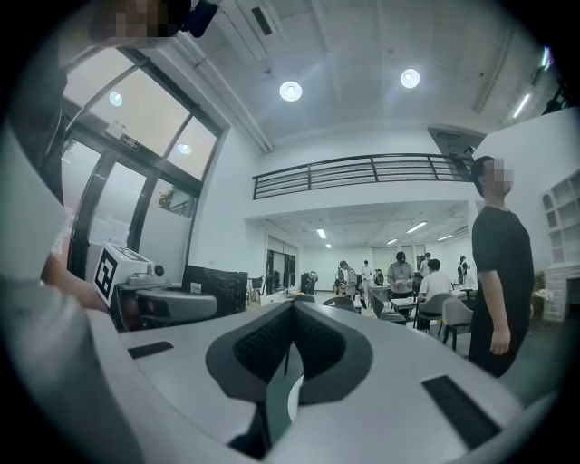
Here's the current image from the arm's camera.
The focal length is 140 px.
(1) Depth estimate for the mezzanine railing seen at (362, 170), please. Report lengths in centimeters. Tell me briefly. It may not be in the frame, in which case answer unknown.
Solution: Looks like 304 cm.
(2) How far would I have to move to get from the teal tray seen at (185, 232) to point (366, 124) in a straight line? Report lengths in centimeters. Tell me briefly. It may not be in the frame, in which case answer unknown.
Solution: unknown
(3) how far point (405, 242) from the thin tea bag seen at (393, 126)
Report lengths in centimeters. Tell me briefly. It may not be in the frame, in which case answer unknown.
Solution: unknown
